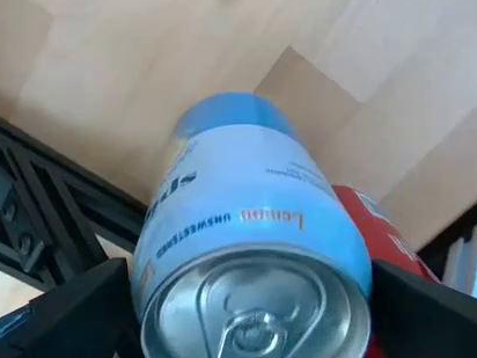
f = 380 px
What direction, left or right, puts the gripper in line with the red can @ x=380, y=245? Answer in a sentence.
To grasp the red can @ x=380, y=245, the jaws have to slide right.
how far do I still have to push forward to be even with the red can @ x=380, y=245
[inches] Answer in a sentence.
Measured along the approach axis, the fingertips are short of the red can @ x=380, y=245 by 1.3 inches.
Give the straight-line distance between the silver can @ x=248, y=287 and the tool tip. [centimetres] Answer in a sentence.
The gap from the gripper tips to the silver can @ x=248, y=287 is around 2.7 centimetres.
